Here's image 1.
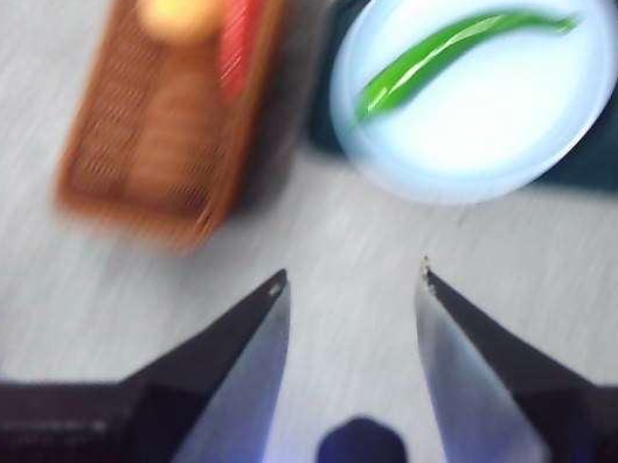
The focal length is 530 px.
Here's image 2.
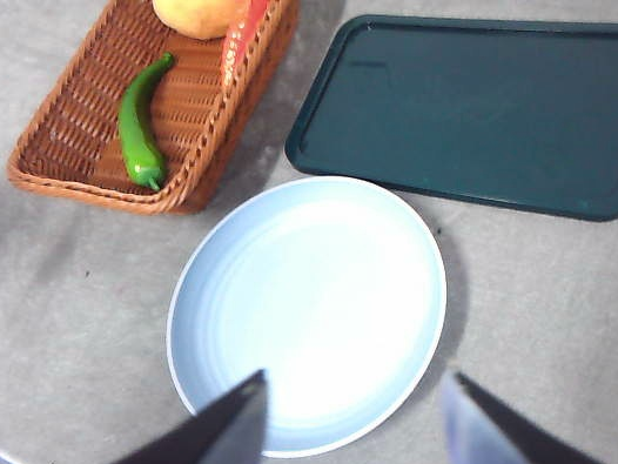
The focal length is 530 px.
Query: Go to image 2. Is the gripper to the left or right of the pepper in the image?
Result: Right
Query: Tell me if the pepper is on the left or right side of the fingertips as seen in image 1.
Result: Right
